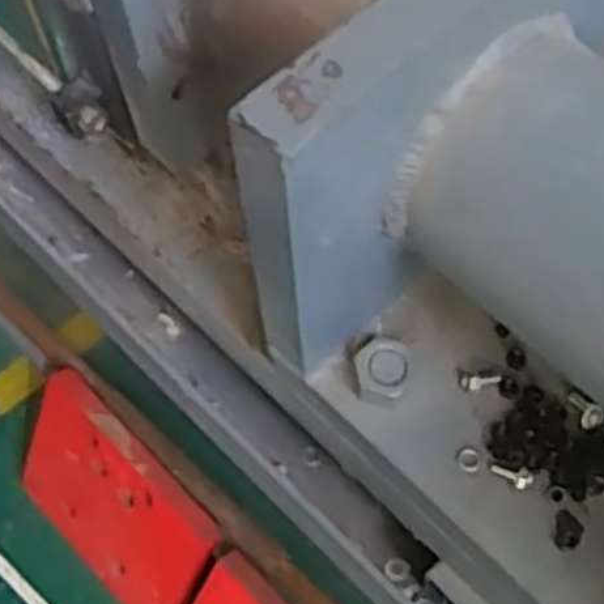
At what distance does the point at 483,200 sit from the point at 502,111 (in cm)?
3.1

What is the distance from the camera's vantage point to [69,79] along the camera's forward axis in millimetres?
498

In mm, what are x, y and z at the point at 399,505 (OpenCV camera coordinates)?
(45, 94, 443)

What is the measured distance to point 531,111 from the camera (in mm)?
329

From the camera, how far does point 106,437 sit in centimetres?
107.8

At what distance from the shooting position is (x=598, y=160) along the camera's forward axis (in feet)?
1.035

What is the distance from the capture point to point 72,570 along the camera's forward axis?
47.01 inches

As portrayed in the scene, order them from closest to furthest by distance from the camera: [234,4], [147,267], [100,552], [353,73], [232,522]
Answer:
[353,73] < [234,4] < [147,267] < [232,522] < [100,552]

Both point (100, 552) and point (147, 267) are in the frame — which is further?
point (100, 552)

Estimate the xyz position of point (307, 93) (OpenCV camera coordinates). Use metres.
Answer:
(0.002, -0.063, 0.297)

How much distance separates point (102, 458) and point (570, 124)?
857mm

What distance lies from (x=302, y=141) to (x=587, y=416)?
188 millimetres

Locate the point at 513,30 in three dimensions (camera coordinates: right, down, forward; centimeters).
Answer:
(7.3, -9.4, 33.9)

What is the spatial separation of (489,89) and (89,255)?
0.322 metres

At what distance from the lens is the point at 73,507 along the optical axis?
1163 millimetres

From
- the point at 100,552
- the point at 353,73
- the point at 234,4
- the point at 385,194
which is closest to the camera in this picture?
the point at 353,73

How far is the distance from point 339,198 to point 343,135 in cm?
3.2

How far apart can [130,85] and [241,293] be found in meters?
0.112

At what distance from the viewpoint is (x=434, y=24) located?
313 millimetres

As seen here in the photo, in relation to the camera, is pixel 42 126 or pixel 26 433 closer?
pixel 42 126

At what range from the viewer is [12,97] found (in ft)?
1.797

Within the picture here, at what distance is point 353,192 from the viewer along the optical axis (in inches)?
13.37

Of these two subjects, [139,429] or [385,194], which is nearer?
[385,194]
